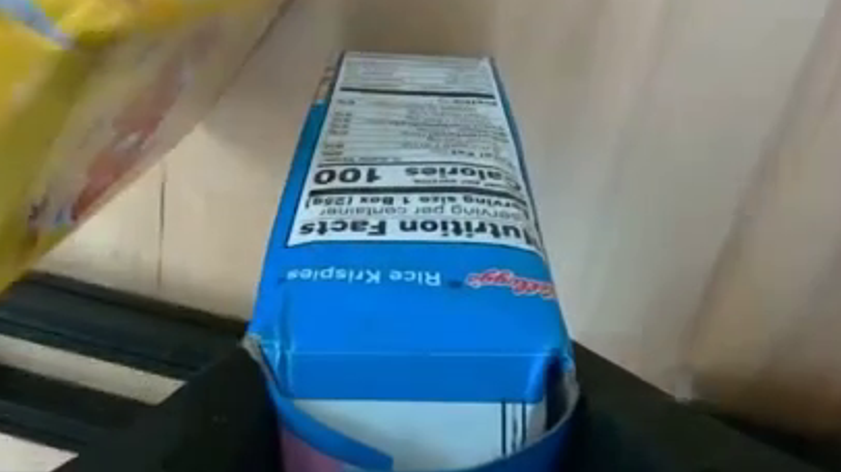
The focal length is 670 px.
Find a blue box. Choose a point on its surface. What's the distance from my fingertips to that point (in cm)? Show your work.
Where the fingertips would meet: at (410, 346), depth ≈ 11.0 cm
Blue box: at (411, 268), depth ≈ 8.5 cm
Ahead = object depth - fingertip depth = 8.5 - 11.0 = -2.5 cm
Right of the fingertips ≈ -0.2 cm
Down from the fingertips ≈ -1.4 cm
Straight-line distance = sqrt(ahead^2 + right^2 + down^2) = sqrt((-2.5)^2 + (-0.2)^2 + (-1.4)^2) = 2.9 cm
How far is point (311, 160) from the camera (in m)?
0.113
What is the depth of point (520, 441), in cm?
7.6
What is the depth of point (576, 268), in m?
0.221
